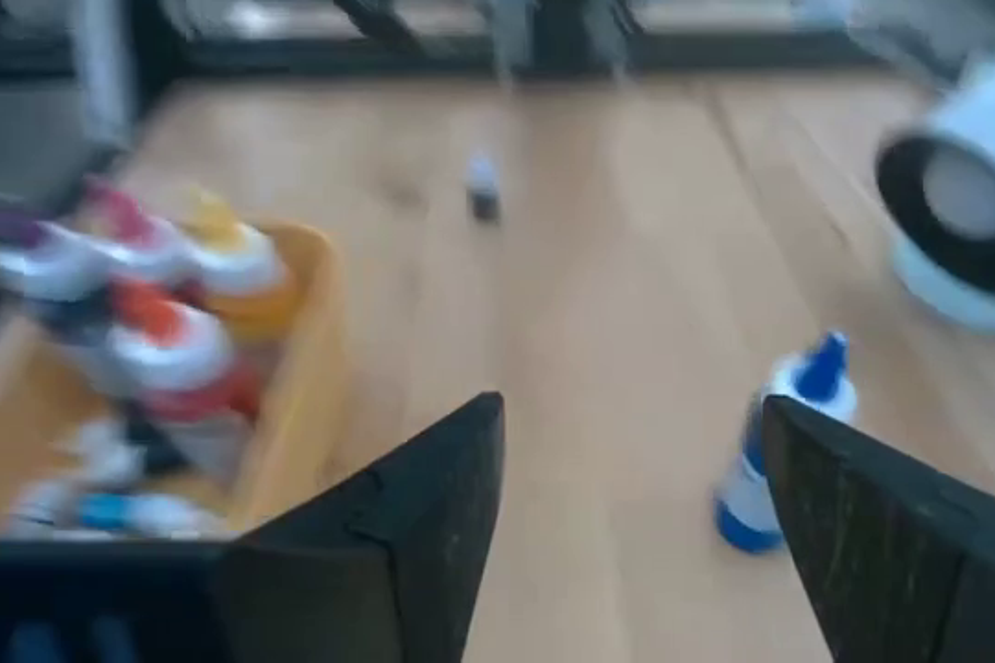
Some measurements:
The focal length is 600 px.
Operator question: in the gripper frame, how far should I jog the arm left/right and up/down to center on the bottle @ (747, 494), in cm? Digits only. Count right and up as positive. (+5.1, -8.4)
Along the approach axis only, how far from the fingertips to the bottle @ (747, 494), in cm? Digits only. 9.8
